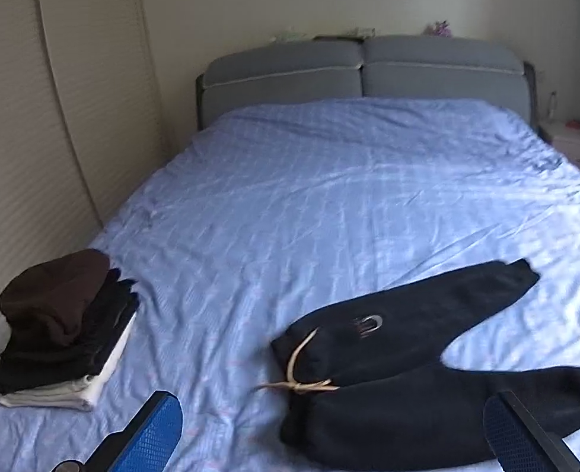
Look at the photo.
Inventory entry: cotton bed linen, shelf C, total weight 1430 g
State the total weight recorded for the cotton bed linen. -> 1430 g
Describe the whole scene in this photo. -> A bed with a wrinkled blue cover and a grey padded headboard fills most of the view. A dark garment with a light drawstring lies spread out near the front, and a stack of folded cloth sits at the left edge. Two dark gripper tips poke in at the bottom.
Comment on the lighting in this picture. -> The light is dim and uneven, with the right side of the bed brighter than the left.
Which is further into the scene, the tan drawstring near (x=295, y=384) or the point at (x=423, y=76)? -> The point at (x=423, y=76), it's more distant.
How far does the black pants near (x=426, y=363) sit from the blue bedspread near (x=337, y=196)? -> ~0.58 meters
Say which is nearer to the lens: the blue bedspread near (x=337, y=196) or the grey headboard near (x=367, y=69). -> That's the blue bedspread.
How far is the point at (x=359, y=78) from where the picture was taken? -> Roughly 1.79 meters from the viewpoint.
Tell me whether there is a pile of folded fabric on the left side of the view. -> Yes, a pile of folded fabric sits at the left.
